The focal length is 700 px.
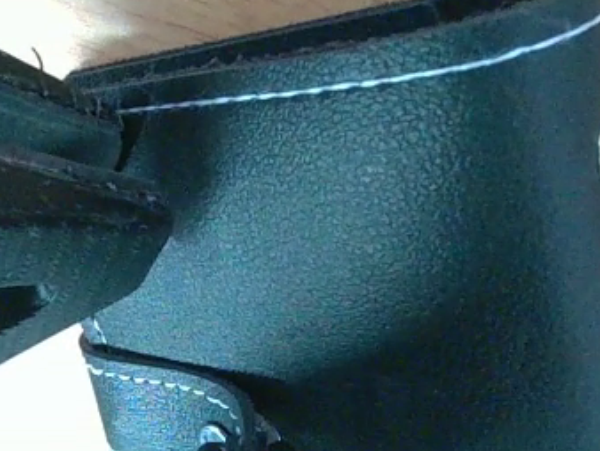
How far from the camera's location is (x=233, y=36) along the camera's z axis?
0.087 meters

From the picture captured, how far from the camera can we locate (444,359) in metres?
0.078

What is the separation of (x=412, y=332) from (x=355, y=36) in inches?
1.31

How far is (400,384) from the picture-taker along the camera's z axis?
0.271 feet

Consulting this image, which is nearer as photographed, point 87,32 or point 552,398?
point 552,398

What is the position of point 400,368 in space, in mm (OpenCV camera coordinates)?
(11, 16, 82)

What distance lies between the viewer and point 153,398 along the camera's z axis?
4.14 inches

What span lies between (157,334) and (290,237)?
3.2 cm

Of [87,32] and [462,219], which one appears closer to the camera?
[462,219]

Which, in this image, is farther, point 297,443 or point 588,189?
point 297,443

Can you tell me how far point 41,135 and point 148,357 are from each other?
0.043 meters

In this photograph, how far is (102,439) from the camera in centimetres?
15.5

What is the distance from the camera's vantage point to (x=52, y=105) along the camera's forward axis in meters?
0.075

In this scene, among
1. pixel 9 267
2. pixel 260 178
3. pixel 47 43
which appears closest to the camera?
pixel 9 267

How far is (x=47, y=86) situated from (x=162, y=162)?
0.056 ft

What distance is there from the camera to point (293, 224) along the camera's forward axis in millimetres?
81

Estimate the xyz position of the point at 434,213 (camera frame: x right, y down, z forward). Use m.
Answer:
(0.013, -0.001, 0.071)

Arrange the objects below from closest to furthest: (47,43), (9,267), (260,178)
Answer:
(9,267) → (260,178) → (47,43)

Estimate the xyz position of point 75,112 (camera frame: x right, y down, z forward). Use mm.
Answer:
(-26, -13, 78)

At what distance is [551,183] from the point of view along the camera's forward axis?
0.066 metres

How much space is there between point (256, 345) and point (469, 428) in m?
0.028

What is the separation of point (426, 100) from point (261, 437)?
0.050 metres

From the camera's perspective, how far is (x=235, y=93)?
77mm
